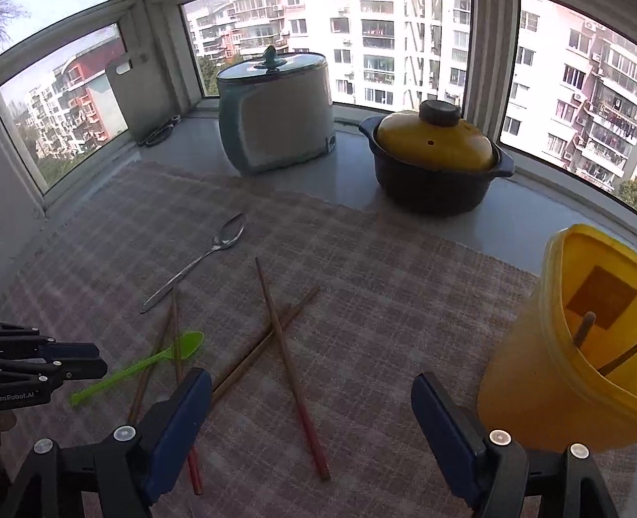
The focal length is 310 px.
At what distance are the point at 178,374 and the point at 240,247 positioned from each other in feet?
0.516

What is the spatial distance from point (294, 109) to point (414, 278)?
0.889ft

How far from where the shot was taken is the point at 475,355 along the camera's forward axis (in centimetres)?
23.8

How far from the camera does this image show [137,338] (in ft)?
0.903

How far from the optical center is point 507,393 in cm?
15.7

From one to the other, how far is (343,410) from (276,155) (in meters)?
0.349

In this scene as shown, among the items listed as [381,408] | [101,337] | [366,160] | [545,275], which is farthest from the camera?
[366,160]

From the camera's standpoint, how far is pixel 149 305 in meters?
0.301

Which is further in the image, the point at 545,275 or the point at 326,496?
the point at 326,496

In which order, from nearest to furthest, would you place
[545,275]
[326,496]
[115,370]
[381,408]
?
[545,275] < [326,496] < [381,408] < [115,370]

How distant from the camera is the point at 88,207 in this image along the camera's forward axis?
468mm

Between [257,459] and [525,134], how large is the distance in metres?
0.569

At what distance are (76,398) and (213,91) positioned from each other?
73.8cm

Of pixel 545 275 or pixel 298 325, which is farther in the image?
pixel 298 325

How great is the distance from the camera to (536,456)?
56 mm

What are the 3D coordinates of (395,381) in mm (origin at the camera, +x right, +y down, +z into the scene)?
(63, 97, 231)

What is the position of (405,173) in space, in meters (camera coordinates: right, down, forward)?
(0.093, -0.093, 0.317)

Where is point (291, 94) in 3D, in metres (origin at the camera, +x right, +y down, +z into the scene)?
(-0.033, -0.220, 0.371)

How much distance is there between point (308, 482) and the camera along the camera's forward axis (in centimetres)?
18.3

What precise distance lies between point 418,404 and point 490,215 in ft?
1.115

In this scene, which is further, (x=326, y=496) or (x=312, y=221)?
(x=312, y=221)

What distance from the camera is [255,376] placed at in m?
0.244

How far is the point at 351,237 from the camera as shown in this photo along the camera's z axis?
342mm
